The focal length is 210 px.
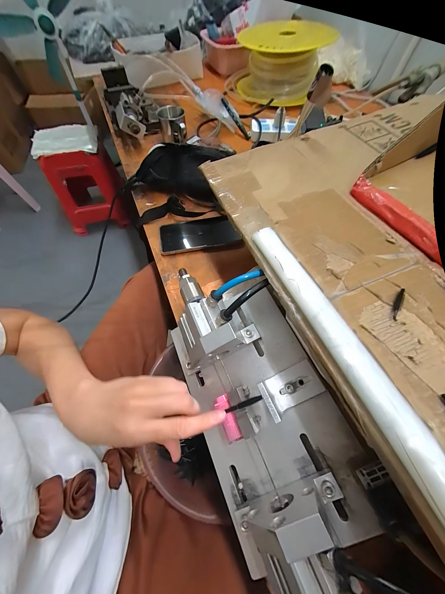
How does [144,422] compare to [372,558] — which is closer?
[144,422]

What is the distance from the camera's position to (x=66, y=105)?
5.934 ft

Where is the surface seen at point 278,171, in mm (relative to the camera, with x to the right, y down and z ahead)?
(83, -186, 315)

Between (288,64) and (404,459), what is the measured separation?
933 mm

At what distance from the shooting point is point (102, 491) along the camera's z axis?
285 millimetres

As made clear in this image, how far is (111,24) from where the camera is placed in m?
1.05

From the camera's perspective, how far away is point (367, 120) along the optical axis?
36.4cm

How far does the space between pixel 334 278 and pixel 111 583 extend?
465 millimetres

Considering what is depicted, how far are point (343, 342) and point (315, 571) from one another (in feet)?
0.56

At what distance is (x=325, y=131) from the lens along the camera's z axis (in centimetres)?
36.5

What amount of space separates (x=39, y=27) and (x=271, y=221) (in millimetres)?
2254

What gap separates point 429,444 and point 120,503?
1.302 feet

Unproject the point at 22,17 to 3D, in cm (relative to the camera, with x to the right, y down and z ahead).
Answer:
(-127.8, -178.5, 135.6)

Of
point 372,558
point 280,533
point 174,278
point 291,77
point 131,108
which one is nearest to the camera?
point 280,533

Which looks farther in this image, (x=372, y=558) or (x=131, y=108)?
(x=131, y=108)

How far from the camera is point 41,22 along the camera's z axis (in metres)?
1.29

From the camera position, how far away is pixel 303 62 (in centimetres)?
61.9

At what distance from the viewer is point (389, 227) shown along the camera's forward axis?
25.1cm

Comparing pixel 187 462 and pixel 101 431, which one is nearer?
pixel 101 431

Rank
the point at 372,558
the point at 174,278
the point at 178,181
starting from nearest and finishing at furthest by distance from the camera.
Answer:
the point at 372,558 < the point at 174,278 < the point at 178,181

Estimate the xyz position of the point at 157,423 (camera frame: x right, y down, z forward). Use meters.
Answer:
(-0.058, 0.112, 0.188)

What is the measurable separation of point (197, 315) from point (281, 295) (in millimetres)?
98

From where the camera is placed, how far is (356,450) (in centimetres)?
21.6
